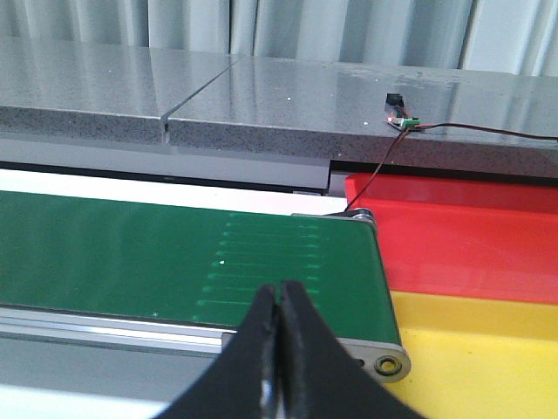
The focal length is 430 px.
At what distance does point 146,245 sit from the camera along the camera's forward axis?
13.34 inches

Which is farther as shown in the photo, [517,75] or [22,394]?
[517,75]

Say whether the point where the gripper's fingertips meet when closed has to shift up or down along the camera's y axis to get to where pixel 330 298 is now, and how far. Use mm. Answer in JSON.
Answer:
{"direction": "down", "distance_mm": 35}

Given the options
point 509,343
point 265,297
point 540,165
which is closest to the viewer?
point 265,297

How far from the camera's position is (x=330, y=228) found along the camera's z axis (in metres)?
0.378

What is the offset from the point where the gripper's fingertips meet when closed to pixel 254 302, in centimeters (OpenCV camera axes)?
(-0.8, -0.8, -1.6)

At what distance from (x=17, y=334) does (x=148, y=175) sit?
1.200 feet

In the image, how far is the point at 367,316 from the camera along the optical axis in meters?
0.280

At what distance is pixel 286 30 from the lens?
1.150 m

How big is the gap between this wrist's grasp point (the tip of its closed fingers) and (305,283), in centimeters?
19.4

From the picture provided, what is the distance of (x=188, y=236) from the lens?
1.164 feet

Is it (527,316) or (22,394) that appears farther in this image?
(527,316)

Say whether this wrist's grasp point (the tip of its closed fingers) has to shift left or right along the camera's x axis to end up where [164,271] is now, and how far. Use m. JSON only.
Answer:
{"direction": "left", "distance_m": 0.083}

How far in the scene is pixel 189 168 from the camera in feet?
2.006

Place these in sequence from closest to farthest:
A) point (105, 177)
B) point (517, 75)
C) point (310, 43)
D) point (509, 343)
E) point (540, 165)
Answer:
point (509, 343) < point (540, 165) < point (105, 177) < point (517, 75) < point (310, 43)

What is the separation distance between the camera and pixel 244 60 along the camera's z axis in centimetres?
101.5

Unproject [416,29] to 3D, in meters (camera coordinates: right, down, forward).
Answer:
(0.367, -0.444, 1.131)

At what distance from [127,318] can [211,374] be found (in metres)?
0.216

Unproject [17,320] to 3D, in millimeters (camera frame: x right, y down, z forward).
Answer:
(-163, 76, 273)

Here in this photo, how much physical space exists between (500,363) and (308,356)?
327mm

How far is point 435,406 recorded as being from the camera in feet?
0.988

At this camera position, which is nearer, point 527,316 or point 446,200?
point 527,316

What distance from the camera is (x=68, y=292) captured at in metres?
0.286

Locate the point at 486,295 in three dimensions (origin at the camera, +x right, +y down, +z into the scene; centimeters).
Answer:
(17.8, 8.1, 36.5)

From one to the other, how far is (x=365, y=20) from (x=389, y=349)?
3.476ft

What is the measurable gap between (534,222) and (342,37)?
0.743 m

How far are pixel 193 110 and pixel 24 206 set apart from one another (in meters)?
0.284
